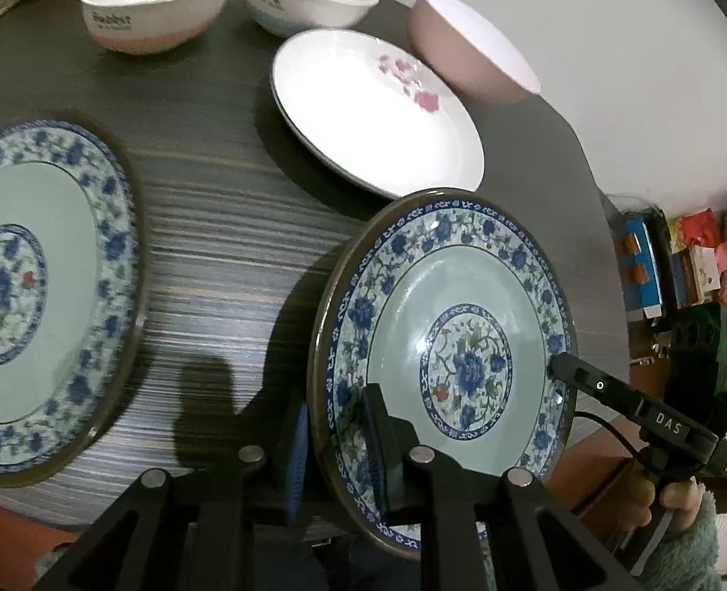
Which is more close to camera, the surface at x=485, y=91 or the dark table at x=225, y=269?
the dark table at x=225, y=269

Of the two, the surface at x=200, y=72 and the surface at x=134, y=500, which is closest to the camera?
the surface at x=134, y=500

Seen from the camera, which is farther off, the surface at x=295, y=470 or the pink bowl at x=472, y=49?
the pink bowl at x=472, y=49

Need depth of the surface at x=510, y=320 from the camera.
approximately 20.1 cm

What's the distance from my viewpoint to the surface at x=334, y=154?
approximately 20.3 cm

